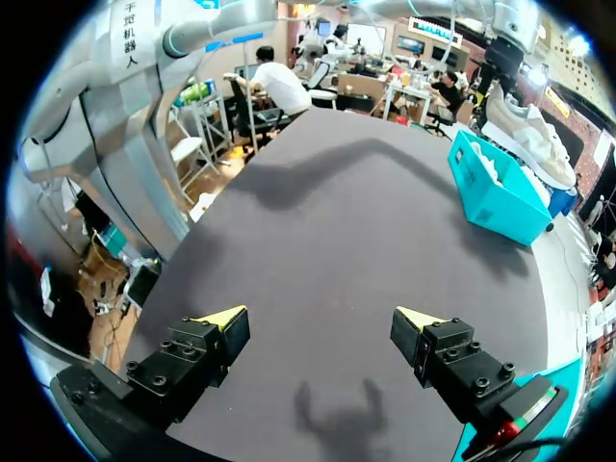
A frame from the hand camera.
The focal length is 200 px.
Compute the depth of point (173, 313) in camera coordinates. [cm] 27.8 cm
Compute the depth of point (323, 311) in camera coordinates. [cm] 30.8 cm
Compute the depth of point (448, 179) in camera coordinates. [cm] 55.8 cm
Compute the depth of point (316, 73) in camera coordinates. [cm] 245.2 cm
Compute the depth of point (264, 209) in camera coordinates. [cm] 43.5 cm
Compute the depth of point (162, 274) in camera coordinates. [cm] 32.1 cm
